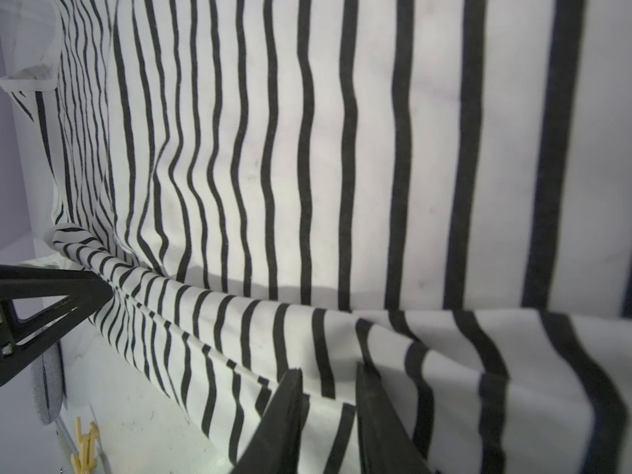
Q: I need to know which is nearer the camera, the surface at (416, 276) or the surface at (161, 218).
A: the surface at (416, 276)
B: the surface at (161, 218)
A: A
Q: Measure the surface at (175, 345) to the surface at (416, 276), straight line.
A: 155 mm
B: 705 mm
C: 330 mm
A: A
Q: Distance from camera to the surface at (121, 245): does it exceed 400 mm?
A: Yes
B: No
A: B
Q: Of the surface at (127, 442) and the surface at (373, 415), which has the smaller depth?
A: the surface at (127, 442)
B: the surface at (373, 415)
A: B
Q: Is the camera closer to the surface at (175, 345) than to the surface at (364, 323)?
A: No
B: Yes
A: A
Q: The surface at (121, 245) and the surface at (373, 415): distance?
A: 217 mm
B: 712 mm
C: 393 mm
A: A
